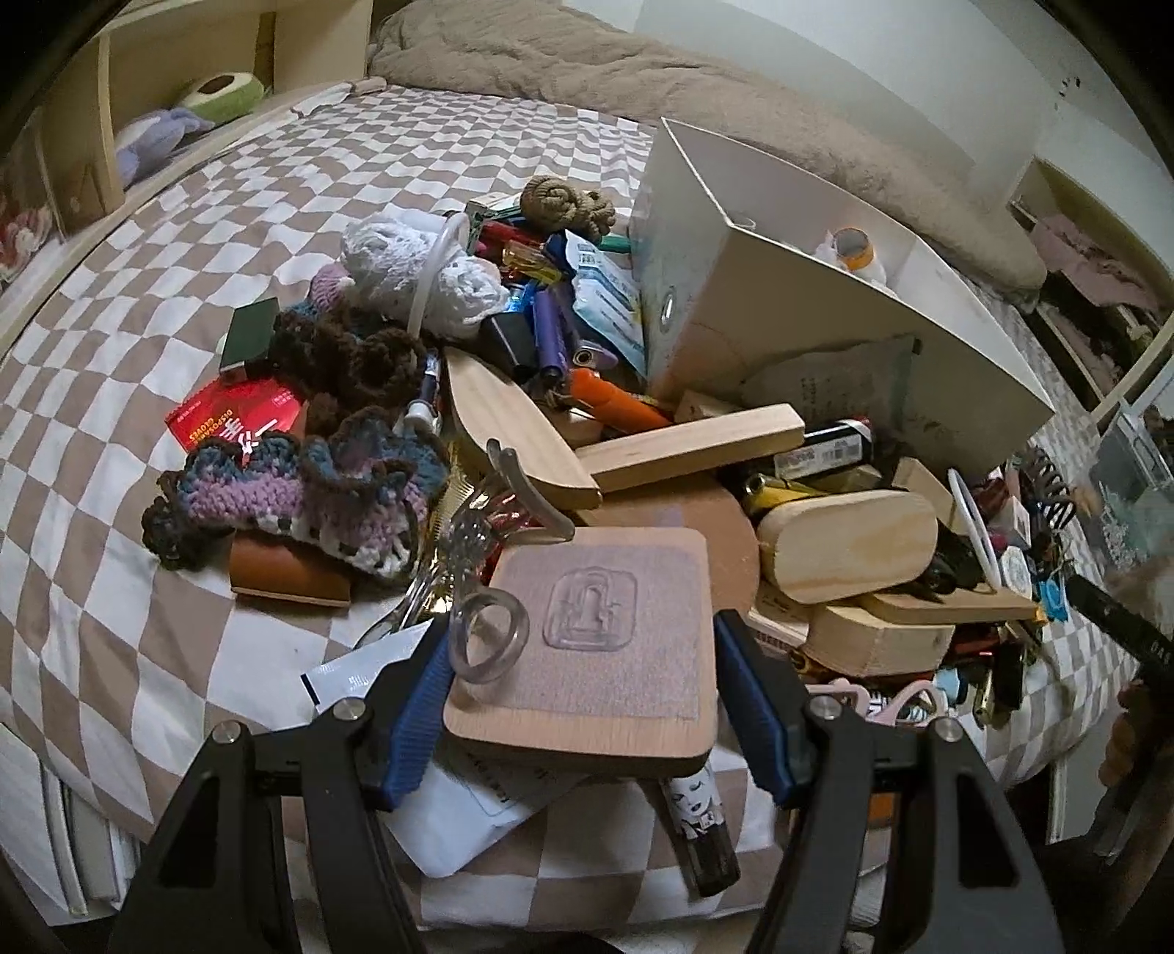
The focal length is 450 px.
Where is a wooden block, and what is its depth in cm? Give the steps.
Position in the image: (698, 445)
Edge pixels: (686, 422), (697, 472)
Size in pixels = √((697 − 686)² + (472 − 422)²) = 51 px
Actual size ≈ 2.1 cm
Distance from the camera = focal length × actual size ÷ size in pixels = 450 × 2.1 ÷ 51 = 18.5 cm
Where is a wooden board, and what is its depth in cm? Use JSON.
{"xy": [845, 544], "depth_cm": 15.6}
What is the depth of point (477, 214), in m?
0.25
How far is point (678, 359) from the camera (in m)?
0.20
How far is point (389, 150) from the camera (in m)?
0.37
